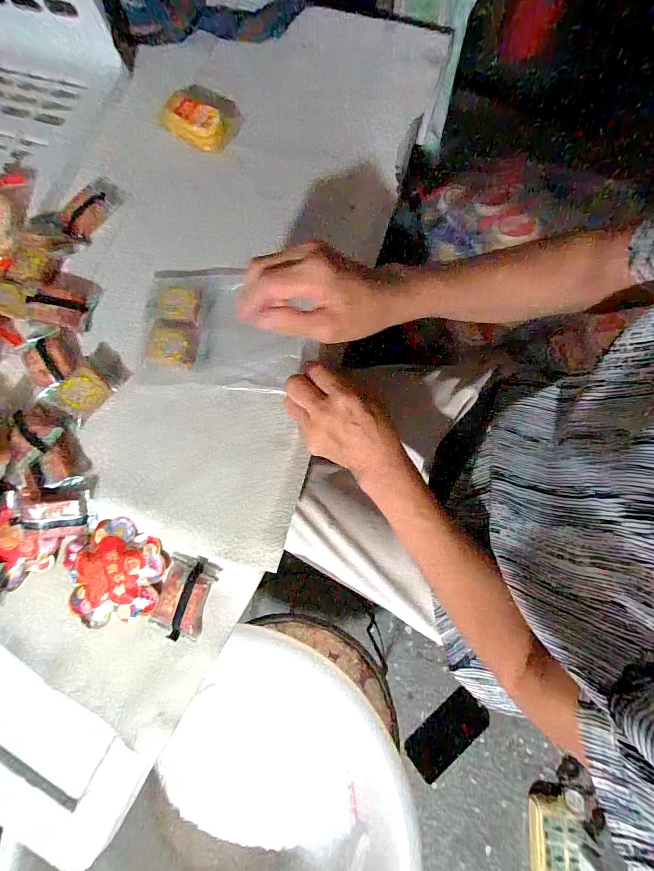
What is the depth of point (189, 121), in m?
0.39
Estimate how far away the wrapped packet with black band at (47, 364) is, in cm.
35.5
